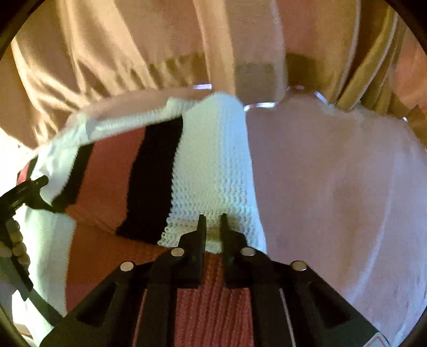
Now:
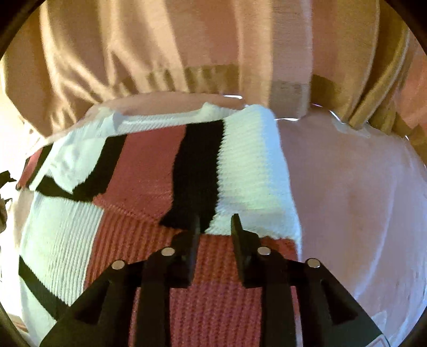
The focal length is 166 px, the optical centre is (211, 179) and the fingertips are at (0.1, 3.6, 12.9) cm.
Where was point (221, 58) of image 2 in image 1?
[183, 47]
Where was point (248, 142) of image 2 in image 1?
[206, 136]
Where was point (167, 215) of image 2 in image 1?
[123, 225]
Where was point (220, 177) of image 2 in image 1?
[175, 180]
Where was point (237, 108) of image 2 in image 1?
[201, 99]
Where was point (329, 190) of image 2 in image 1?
[315, 187]
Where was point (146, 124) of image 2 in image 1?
[114, 128]
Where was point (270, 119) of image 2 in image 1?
[234, 108]
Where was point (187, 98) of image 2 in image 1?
[155, 95]
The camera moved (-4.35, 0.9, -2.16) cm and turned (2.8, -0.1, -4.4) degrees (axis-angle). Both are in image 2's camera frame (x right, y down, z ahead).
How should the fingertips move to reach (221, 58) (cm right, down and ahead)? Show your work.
Match in image 1: (183, 47)
Lens distortion: too large to triangulate
Estimated depth ≈ 22.5 cm
Right of the camera ≈ 1.7 cm
Down from the camera ≈ -20.5 cm
Offset = (right, down, depth) − fingertips = (1.7, -20.5, 22.5) − (0.1, 3.6, 12.9) = (1.6, -24.1, 9.6) cm
If I closed now, would that point be between the fingertips? no
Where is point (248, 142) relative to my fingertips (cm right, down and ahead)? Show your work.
Match in image 1: (206, 136)
Lens distortion: small
Without the rotation = (206, 136) rotated by (-2.8, 0.1, 4.4) degrees = (209, 144)
Parallax in x = 209 − 248 = -39 px
Pixels from centre = 209 − 211 = -2 px
Depth = (focal length × move right − pixels from centre × move ahead) / parallax = (166 × (-4.35) − (-2) × (-2.16)) / (-39) = (-722.1 − 4.32) / (-39) = -726.42 / (-39) = 18.6 cm
Right of the camera ≈ 4.3 cm
Down from the camera ≈ -4.2 cm
Offset = (right, down, depth) − fingertips = (4.3, -4.2, 18.6) − (0.1, 3.6, 12.9) = (4.2, -7.8, 5.7) cm
If I closed now, would that point be between the fingertips? no
